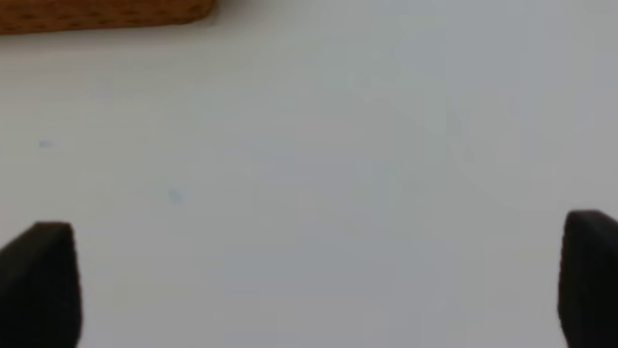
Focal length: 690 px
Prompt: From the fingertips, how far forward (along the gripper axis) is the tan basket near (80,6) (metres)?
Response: 0.396 m.

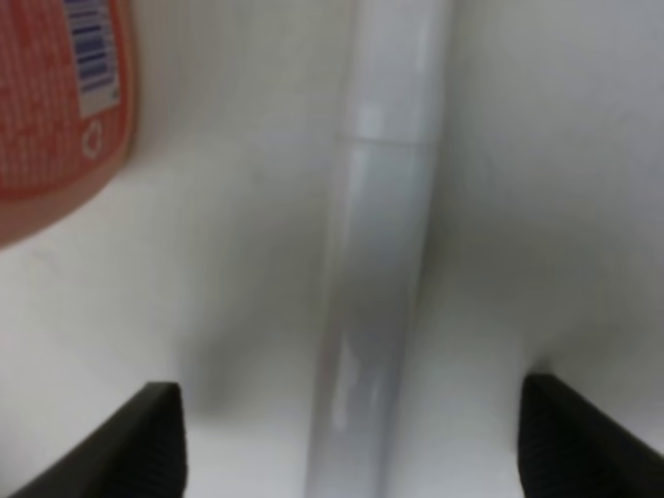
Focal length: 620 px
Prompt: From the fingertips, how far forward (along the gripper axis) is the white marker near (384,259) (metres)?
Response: 0.012 m.

